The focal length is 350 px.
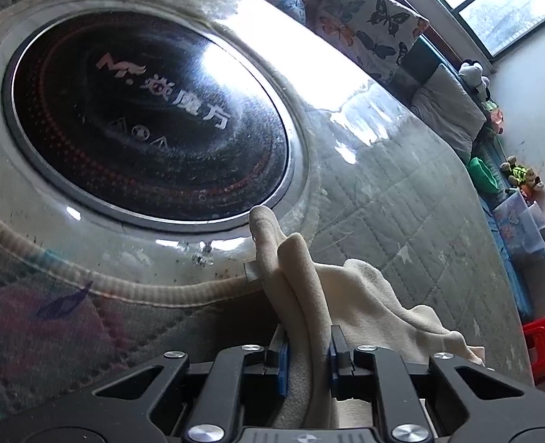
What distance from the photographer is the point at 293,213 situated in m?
0.246

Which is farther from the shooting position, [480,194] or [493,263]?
[480,194]

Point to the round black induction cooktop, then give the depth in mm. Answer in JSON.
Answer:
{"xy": [151, 119], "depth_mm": 215}

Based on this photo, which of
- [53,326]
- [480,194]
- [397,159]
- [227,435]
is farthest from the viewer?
[480,194]

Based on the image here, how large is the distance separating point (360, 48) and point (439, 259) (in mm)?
1672

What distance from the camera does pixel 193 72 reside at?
267 mm

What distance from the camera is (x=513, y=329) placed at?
0.429m

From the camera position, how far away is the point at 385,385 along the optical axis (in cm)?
7.5

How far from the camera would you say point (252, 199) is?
0.232 m

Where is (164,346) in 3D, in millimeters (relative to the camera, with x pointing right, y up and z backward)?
(-50, -55, -145)

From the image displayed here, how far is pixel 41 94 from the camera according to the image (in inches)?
6.67

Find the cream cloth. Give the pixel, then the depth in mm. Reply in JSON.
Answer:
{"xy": [306, 293], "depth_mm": 144}

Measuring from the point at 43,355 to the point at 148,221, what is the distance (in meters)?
0.088

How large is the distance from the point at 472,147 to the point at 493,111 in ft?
1.252

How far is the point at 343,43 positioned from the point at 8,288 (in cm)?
186.7

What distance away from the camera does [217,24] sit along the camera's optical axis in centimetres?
33.4

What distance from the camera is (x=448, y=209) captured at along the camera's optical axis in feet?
1.513

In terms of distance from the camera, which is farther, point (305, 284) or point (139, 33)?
point (139, 33)

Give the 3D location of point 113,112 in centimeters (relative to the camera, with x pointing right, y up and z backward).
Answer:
(-10.1, 7.0, -19.8)
